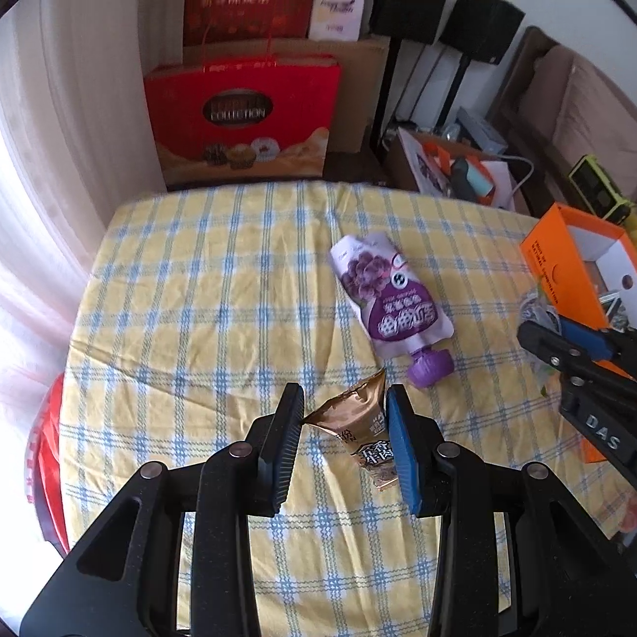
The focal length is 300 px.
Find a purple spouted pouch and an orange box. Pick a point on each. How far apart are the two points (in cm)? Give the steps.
Purple spouted pouch: at (399, 315), depth: about 20.2 cm
Orange box: at (567, 248), depth: about 22.0 cm
Gap in the image plane: about 18.1 cm
Depth gap = 22.0 - 20.2 = 1.8 cm
Total distance = sqrt(gap in the image plane^2 + depth gap^2) = sqrt(18.1^2 + 1.8^2) = 18.2 cm
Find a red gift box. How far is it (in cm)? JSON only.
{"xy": [235, 118], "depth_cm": 39.8}
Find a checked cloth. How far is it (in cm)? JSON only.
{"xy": [213, 299], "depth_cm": 20.9}
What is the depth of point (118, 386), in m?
0.165
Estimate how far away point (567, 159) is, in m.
0.596
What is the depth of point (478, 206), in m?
0.313
